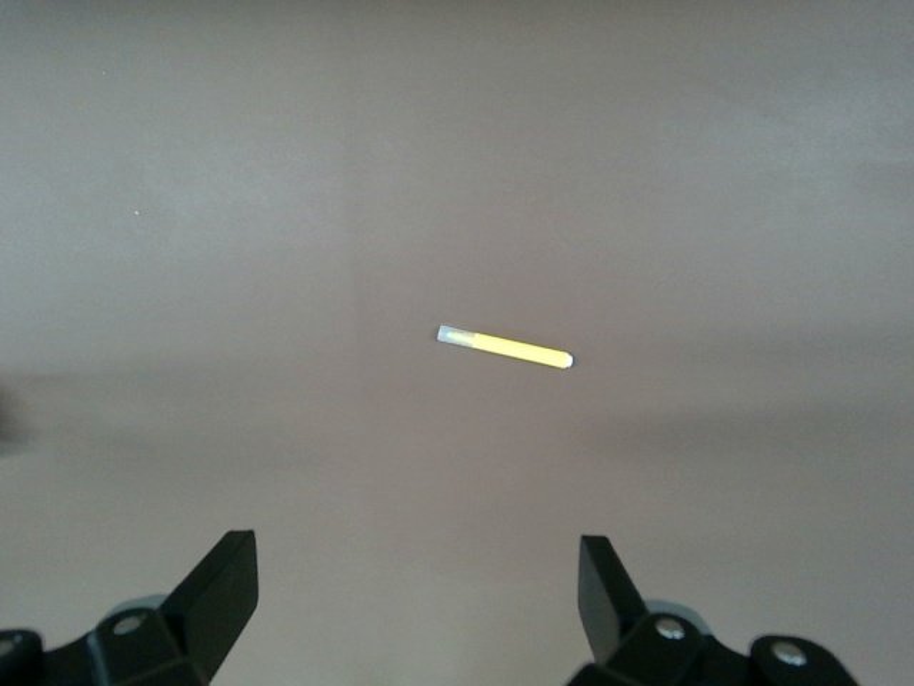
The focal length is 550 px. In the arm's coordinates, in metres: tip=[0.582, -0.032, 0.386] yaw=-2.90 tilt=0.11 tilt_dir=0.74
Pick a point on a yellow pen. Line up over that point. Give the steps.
Yellow pen: at (503, 348)
Spot straight below the gripper: (481, 340)
Error right in the image ~ 0.021 m
Error up in the image ~ -0.006 m
Image right, in the arm's axes = (cos(yaw), sin(yaw)) = (cos(-2.90), sin(-2.90)) = (-0.971, -0.239)
Image up, in the arm's axes = (-sin(yaw), cos(yaw)) = (0.239, -0.971)
Move = error right * image right + error up * image up = 0.021 * (-0.971, -0.239) + (-0.006) * (0.239, -0.971) = (-0.022, 0.001) m
Target = tip + move = (0.582, -0.032) + (-0.022, 0.001) = (0.560, -0.031) m
Distance to move = sqrt((-0.022)**2 + 0.001**2) = 0.022 m
Lined up before the move (within 0.02 m)? 0.022 >= 0.02, so no
